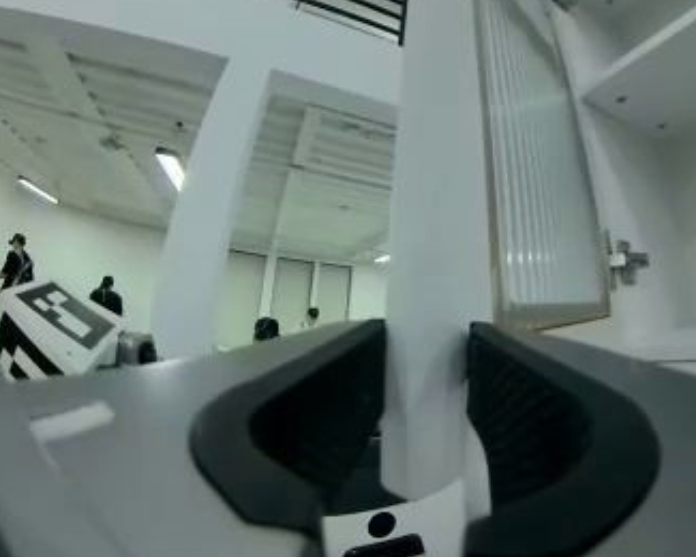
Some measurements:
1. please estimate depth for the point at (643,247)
approx. 28.7 cm
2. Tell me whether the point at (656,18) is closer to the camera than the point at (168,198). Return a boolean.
true
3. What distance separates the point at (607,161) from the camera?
approx. 28.2 cm
